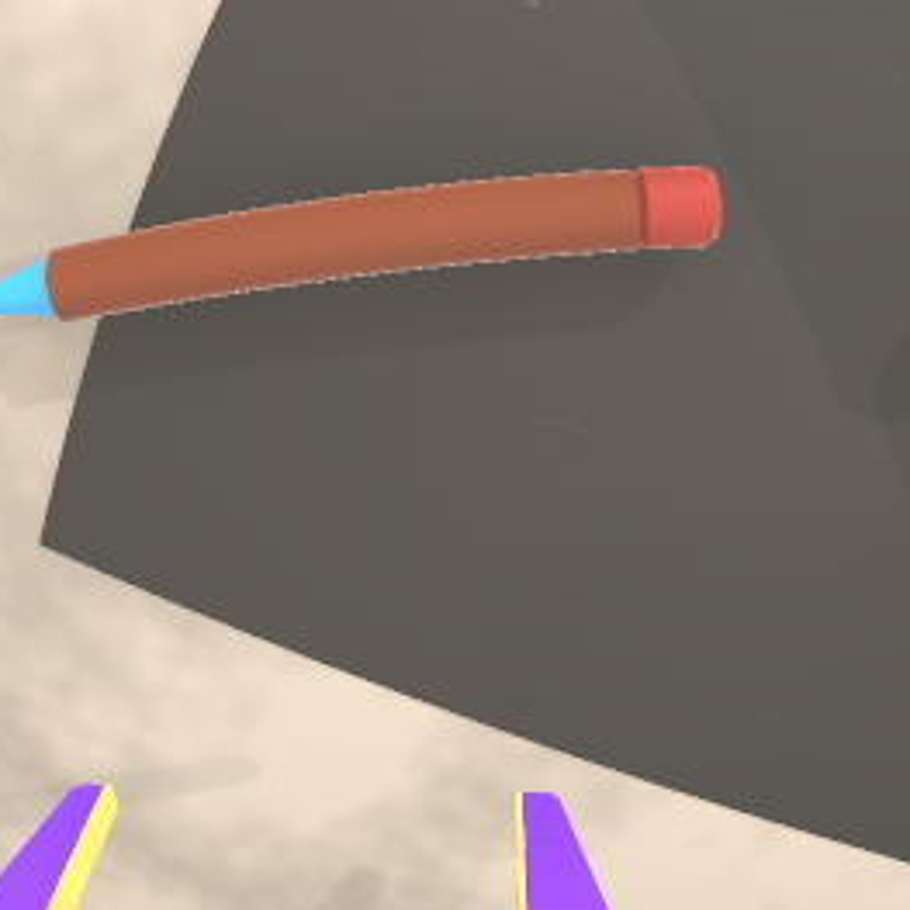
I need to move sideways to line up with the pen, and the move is 1.2 cm right.
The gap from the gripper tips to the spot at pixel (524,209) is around 7.4 cm.
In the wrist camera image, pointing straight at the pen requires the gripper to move up.
